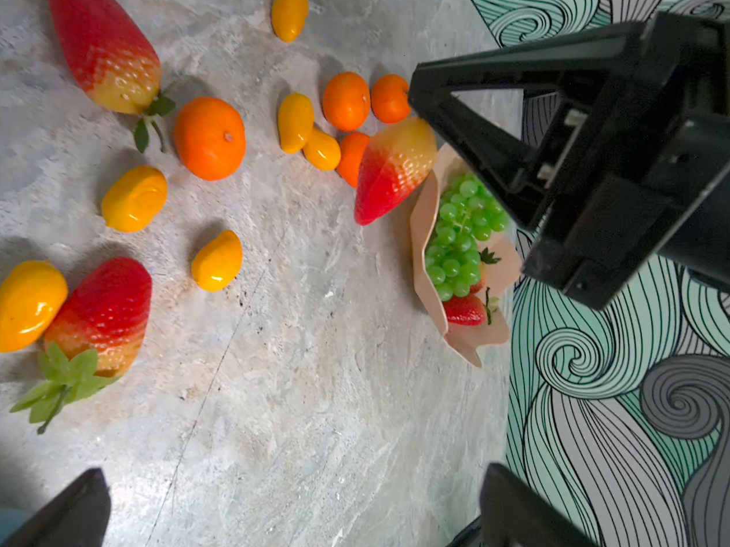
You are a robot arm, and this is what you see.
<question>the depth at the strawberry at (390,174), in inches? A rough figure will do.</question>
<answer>about 8 inches</answer>
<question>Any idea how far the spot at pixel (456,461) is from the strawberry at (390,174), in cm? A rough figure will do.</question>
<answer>about 47 centimetres</answer>
